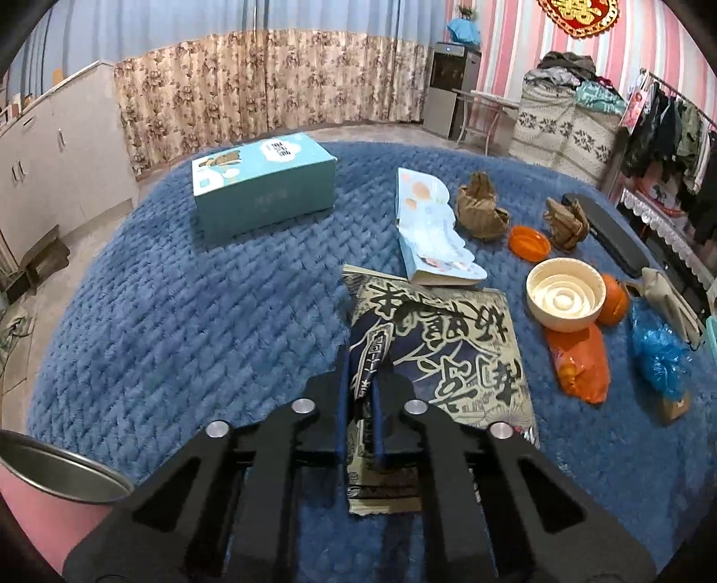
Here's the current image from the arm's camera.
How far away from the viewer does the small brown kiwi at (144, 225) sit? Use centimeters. Not found.
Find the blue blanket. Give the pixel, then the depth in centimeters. (179, 314), 13.5 cm
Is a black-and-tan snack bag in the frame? Yes.
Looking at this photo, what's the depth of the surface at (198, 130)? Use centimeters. 155.2 cm.
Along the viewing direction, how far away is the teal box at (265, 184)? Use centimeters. 17.5 cm.
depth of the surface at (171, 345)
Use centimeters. 12.1 cm.
